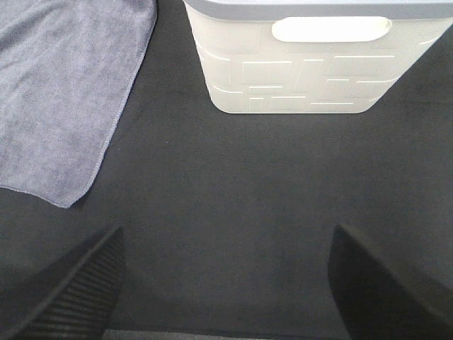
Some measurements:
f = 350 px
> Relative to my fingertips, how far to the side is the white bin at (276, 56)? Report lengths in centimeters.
5.0 centimeters right.
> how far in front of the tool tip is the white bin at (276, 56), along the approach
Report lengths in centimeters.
22.8 centimeters.
